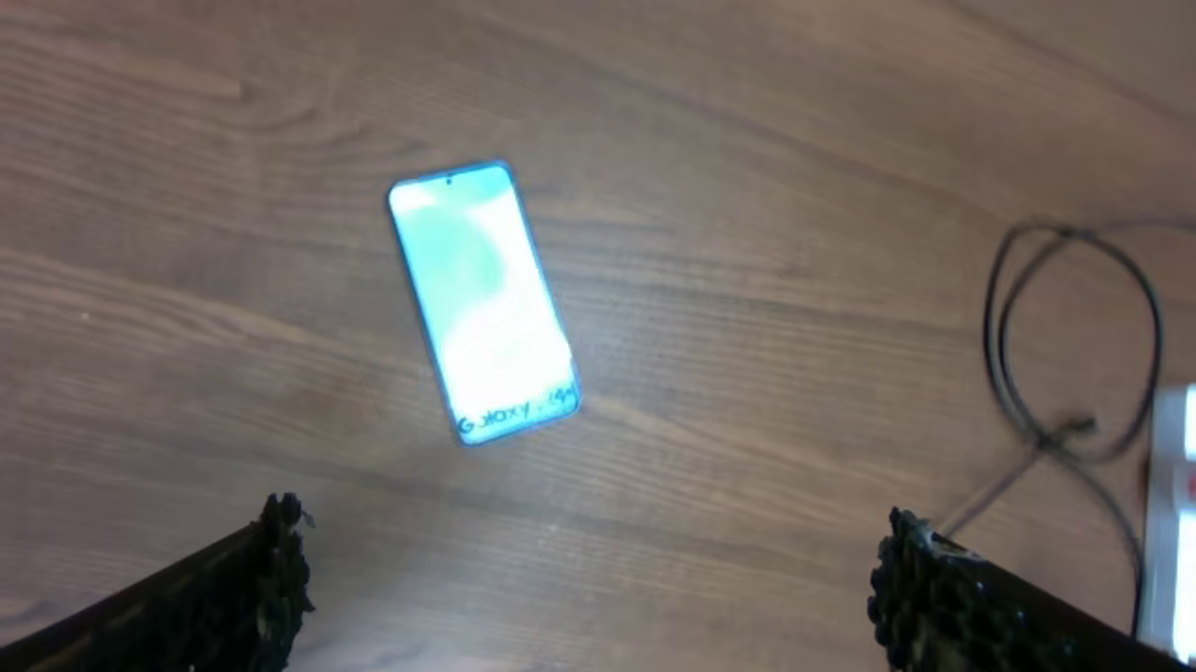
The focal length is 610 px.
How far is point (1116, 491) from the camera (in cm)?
49.5
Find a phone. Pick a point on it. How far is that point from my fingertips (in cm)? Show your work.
Where the fingertips would meet: at (593, 551), depth ≈ 9.5 cm
Phone: at (492, 323), depth ≈ 35.5 cm
Ahead = object depth - fingertip depth = 35.5 - 9.5 = 26.0 cm
Right of the fingertips ≈ -6.2 cm
Down from the fingertips ≈ -4.1 cm
Distance = √(ahead² + right² + down²) = √(26.0² + (-6.2)² + (-4.1)²) = 27.0 cm
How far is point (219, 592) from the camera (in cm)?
7.5
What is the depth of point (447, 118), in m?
0.366
